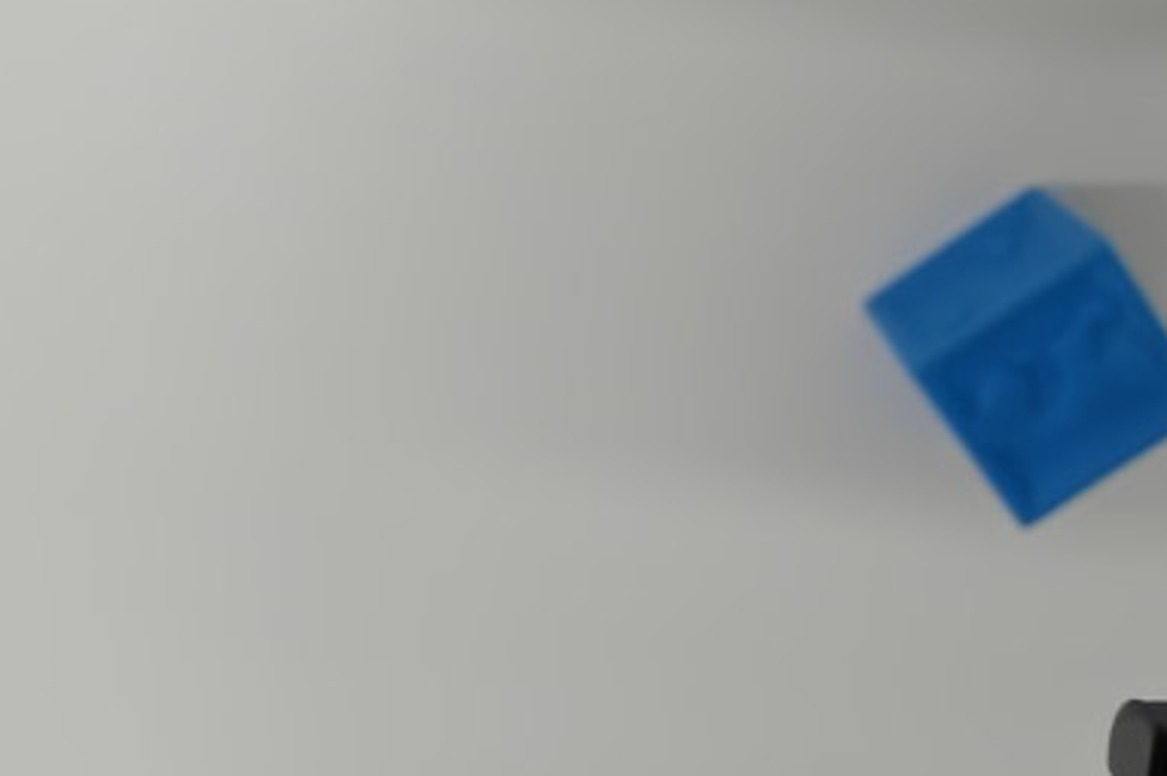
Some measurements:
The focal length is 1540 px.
Operator: how wide would u say the blue cube at (1027, 334) is
Robot: About 2.1 inches.
Operator: Quick one: depth of the blue cube at (1027, 334)?
Robot: About 14.5 inches.
